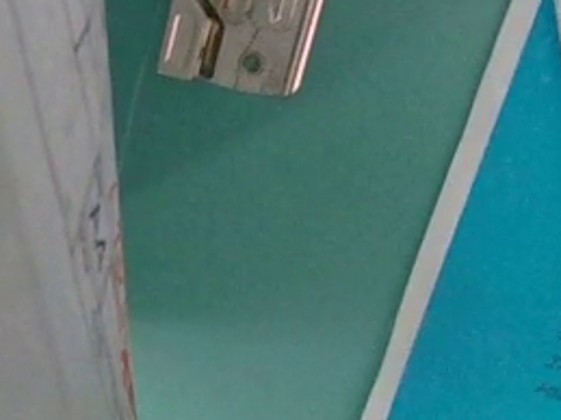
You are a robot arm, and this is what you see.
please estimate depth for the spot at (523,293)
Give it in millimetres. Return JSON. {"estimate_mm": 196}
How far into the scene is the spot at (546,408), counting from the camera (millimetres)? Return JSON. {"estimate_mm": 200}
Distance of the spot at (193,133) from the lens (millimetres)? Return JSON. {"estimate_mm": 196}
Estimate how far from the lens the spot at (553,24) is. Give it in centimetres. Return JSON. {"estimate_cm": 18.5}
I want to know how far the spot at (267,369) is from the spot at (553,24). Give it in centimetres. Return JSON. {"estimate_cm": 9.8}
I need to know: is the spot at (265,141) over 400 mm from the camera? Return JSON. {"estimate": false}
